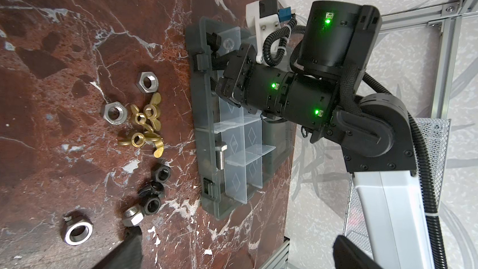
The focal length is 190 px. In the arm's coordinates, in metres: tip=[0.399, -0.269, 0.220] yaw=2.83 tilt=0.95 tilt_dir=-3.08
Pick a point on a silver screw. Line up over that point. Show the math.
Silver screw: at (221, 156)
Going straight down, the gripper lands at: (92, 167)
Offset right in the image ≈ 0.182 m
Offset up in the image ≈ -0.021 m, after correcting for the viewing angle (in raw pixels, the point is above the landing spot)
Image right, in the arm's axes = (cos(yaw), sin(yaw)) = (cos(2.83), sin(2.83)) = (-0.952, 0.307)
Image up, in the arm's axes = (-sin(yaw), cos(yaw)) = (-0.307, -0.952)
Move = offset right × image right + offset up × image up = 0.182 × (-0.952, 0.307) + (-0.021) × (-0.307, -0.952) = (-0.167, 0.076) m
Target = tip + move = (0.399, -0.269) + (-0.167, 0.076) = (0.232, -0.193) m
Distance to move = √((-0.167)² + 0.076²) = 0.183 m
Already lined up (within 0.02 m)? 0.183 ≥ 0.02, so no
